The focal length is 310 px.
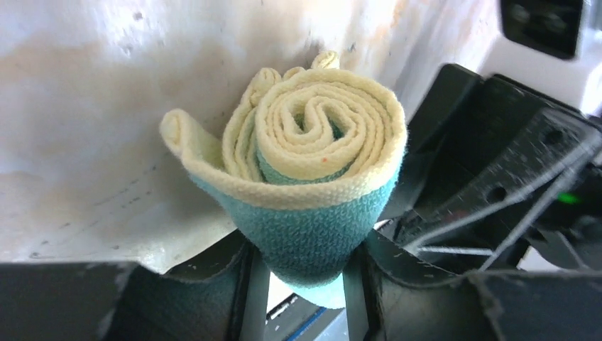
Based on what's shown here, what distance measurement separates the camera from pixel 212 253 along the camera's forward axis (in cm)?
8.5

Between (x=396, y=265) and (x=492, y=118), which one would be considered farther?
(x=492, y=118)

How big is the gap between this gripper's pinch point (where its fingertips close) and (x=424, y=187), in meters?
0.094

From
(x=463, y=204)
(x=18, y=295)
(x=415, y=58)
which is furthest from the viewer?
(x=415, y=58)

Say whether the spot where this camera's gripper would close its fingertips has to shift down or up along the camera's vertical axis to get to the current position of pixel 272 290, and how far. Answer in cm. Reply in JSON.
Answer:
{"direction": "down", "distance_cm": 6.4}

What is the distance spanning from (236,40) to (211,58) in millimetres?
10

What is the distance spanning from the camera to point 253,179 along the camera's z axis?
9.4cm

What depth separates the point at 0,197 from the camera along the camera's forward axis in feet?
0.232

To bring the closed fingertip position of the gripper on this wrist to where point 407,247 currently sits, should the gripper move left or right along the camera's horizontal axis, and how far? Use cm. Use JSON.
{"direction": "right", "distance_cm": 5.2}

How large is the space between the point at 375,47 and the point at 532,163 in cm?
9.4

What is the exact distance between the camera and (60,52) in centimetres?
6.6

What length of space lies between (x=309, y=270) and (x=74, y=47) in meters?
0.086

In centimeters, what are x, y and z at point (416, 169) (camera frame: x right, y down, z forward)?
(6.7, -0.1, 18.7)

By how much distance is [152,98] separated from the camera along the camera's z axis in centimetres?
8.7

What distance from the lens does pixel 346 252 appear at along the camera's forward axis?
9.8cm

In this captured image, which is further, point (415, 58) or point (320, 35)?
point (415, 58)

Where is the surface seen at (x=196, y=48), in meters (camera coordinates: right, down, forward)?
(-0.032, -0.036, 0.089)

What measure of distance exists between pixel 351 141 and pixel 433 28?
0.548 ft

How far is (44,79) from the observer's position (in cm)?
6.6

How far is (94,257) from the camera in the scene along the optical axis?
96 mm

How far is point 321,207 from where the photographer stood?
0.077 meters

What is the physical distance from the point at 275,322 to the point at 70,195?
0.198 metres

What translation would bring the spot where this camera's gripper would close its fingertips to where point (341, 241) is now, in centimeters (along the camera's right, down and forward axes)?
(1.0, 0.2, -5.9)

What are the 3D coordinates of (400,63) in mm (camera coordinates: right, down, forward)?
(60, -68, 194)

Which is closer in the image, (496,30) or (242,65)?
(242,65)

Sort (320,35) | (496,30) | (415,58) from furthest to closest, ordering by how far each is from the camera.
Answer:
(496,30) → (415,58) → (320,35)

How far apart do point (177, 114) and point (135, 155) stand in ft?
0.058
